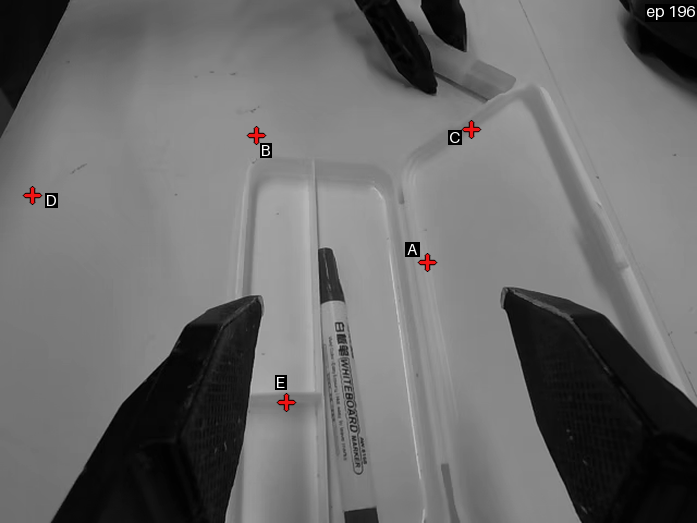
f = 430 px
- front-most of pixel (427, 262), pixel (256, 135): pixel (427, 262)
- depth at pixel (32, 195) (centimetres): 22.2
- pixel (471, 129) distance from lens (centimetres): 22.4
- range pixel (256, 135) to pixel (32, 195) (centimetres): 12.6
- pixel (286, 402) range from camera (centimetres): 18.6
